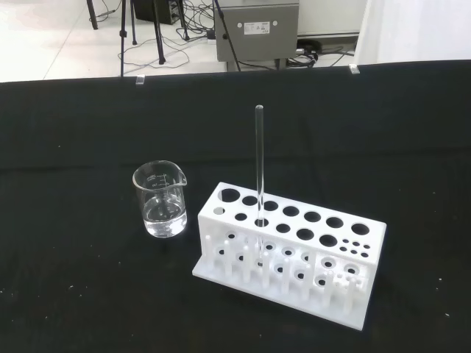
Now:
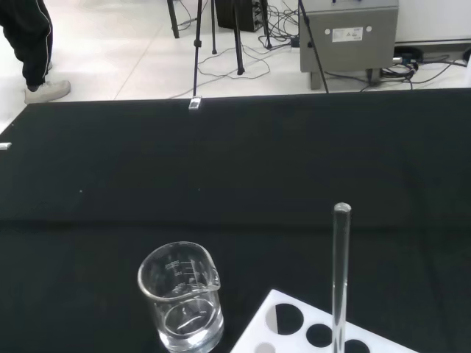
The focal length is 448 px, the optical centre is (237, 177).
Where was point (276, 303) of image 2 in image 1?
[222, 189]
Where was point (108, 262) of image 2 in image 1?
[95, 190]
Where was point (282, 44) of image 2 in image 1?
[198, 36]
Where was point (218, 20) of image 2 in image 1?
[136, 13]
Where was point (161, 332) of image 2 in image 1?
[146, 221]
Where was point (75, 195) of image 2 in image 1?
[55, 149]
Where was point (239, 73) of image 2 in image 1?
[161, 62]
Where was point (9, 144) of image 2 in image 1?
out of view
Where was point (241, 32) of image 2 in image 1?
[160, 24]
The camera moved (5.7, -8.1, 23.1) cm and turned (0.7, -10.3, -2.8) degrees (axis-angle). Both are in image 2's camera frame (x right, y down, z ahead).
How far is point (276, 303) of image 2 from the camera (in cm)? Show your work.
In image 1: (222, 189)
Lens distortion: small
With the camera's turn undone = (222, 189) rotated by (-0.7, 10.3, 2.8) degrees = (302, 196)
Parallax in y = 196 - 303 = -107 px
Pixels from centre = 196 - 177 = 19 px
Depth = (focal length × move down - pixels from centre × move ahead) / parallax = (448 × (-8.1) - 19 × 23.1) / (-107) = (-3628.8 - 438.9) / (-107) = -4067.7 / (-107) = 38.0 cm
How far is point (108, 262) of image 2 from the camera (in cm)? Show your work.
In image 1: (95, 190)
Lens distortion: small
With the camera's turn undone = (95, 190) rotated by (-0.7, 10.3, 2.8) degrees = (179, 190)
Parallax in y = 190 - 262 = -72 px
Pixels from centre = 190 - 177 = 13 px
Depth = (focal length × move down - pixels from centre × move ahead) / parallax = (448 × (-8.1) - 13 × 23.1) / (-72) = (-3628.8 - 300.3) / (-72) = -3929.1 / (-72) = 54.6 cm
